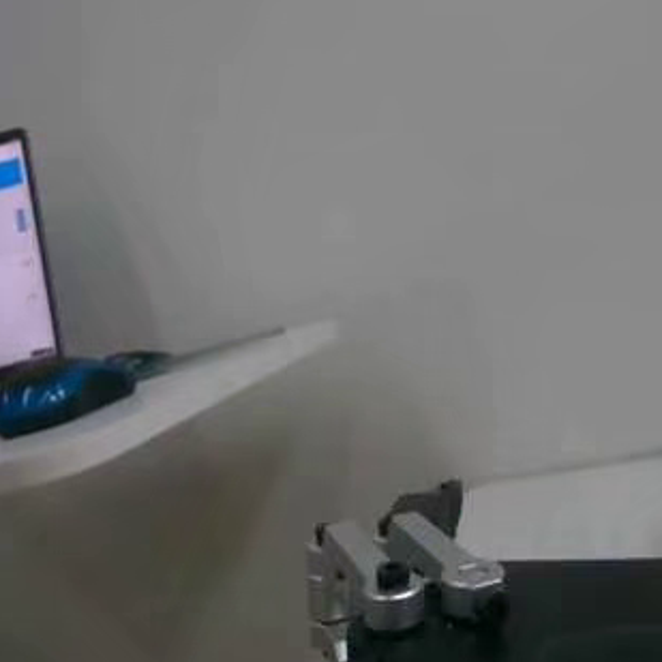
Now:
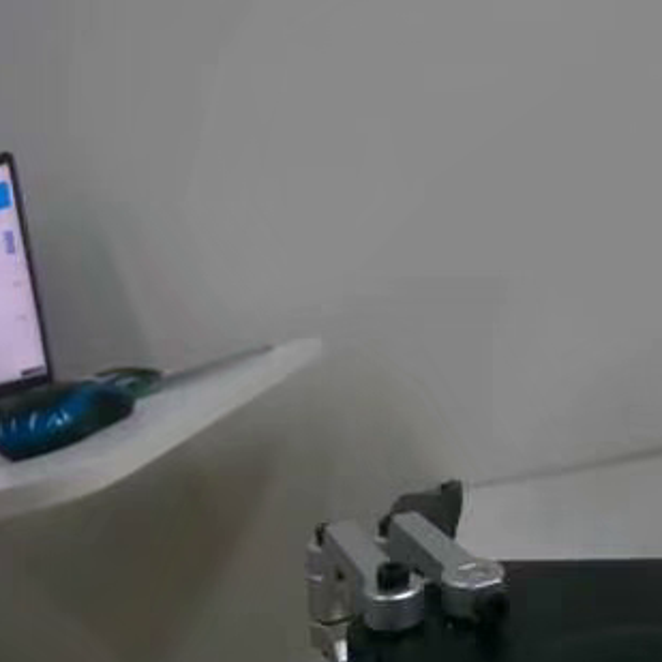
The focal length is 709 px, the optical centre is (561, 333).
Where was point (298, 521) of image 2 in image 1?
[305, 518]
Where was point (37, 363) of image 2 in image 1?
[47, 343]
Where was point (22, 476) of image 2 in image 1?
[14, 452]
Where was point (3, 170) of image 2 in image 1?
[15, 146]
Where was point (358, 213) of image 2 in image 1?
[376, 194]
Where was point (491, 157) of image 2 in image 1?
[514, 136]
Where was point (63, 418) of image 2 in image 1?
[58, 394]
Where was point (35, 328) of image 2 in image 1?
[45, 308]
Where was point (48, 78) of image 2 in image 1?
[64, 55]
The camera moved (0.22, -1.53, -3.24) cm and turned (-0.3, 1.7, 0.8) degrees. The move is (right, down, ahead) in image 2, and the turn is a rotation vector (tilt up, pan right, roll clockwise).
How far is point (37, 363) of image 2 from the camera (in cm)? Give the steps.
Same point in image 1: (47, 343)
Lens distortion: too large to triangulate
Depth by eye ≈ 70.3 cm
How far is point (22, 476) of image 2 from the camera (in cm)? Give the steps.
Same point in image 1: (14, 452)
Lens distortion: too large to triangulate
Depth by eye ≈ 39.0 cm
